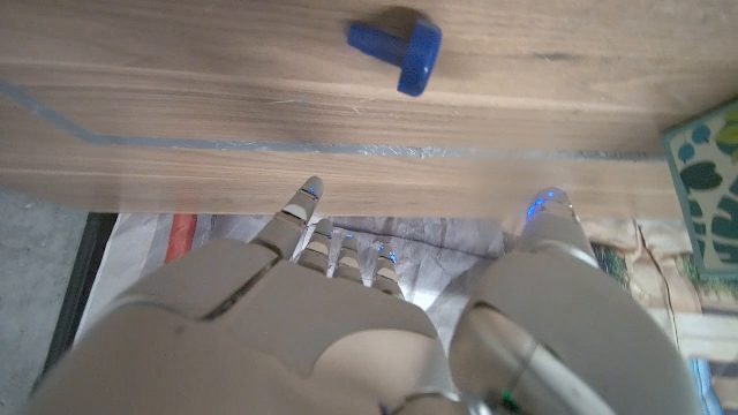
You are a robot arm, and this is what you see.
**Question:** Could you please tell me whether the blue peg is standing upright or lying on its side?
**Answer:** Lying on its side

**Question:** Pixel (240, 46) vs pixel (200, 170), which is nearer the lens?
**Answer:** pixel (240, 46)

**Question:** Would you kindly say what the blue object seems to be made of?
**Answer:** It seems to be made of plastic.

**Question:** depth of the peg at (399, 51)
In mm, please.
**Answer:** 144 mm

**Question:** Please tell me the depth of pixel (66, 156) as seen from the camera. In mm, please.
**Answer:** 268 mm

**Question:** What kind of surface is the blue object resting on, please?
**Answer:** A wood-grain surface

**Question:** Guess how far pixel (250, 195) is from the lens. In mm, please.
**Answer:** 384 mm

